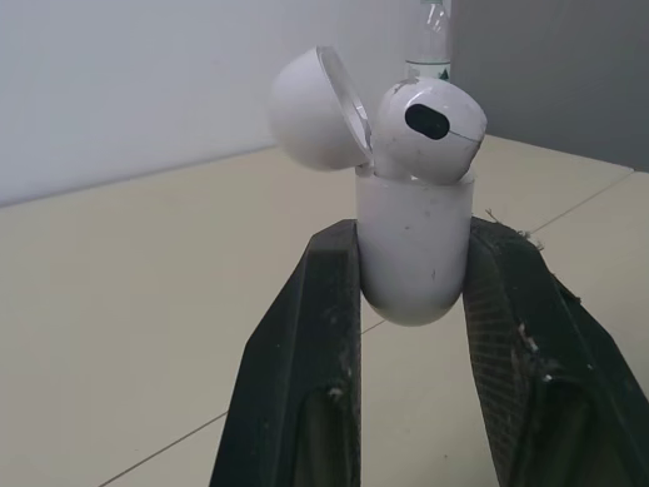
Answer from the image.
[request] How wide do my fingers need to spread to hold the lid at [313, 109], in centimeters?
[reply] 1.5 cm
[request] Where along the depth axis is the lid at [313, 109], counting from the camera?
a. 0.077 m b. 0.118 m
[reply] a
